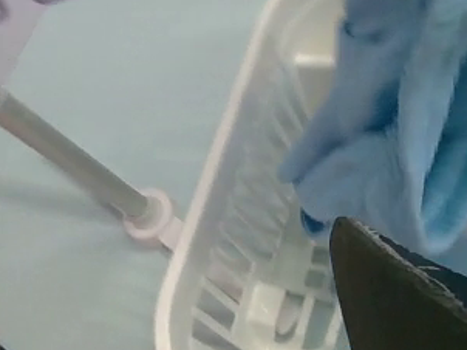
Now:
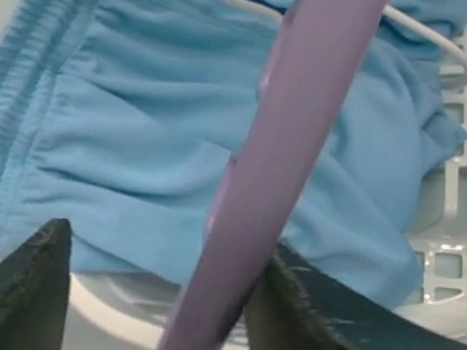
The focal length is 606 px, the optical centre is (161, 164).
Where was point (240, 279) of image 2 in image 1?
on the gripper
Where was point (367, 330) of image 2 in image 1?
on the gripper
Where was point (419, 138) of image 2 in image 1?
out of view
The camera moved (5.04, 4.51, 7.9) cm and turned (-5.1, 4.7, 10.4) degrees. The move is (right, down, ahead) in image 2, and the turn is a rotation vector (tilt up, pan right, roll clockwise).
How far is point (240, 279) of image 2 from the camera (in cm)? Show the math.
Same point in image 1: it moves with the camera, so can't triangulate
Depth by eye ≈ 11.3 cm
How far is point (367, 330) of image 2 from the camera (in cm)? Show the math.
Same point in image 1: it moves with the camera, so can't triangulate
Depth by eye ≈ 8.2 cm
